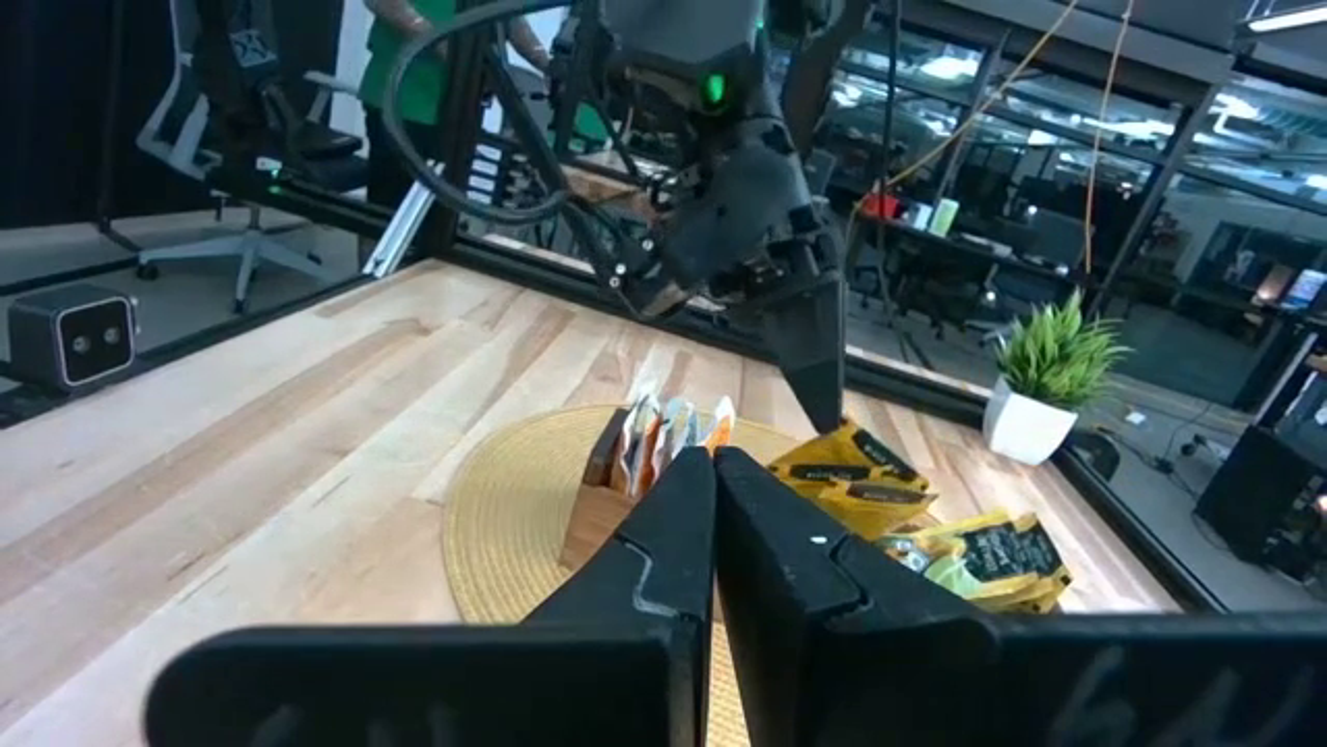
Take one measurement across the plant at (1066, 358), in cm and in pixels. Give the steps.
Actual size ≈ 8.8 cm
Endpoints: (1027, 324), (1100, 389)
Apparent size = √((1100 − 1027)² + (389 − 324)²) = 98 px
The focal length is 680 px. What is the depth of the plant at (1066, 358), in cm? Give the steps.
Distance from the camera = focal length × actual size ÷ apparent size = 680 × 8.8 ÷ 98 = 61.1 cm
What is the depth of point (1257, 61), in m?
3.535
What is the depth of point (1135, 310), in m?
4.097
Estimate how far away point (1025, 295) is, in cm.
409.6
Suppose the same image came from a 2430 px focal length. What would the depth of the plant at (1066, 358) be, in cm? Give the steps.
Distance from the camera = focal length × actual size ÷ apparent size = 2430 × 8.8 ÷ 98 = 218.2 cm
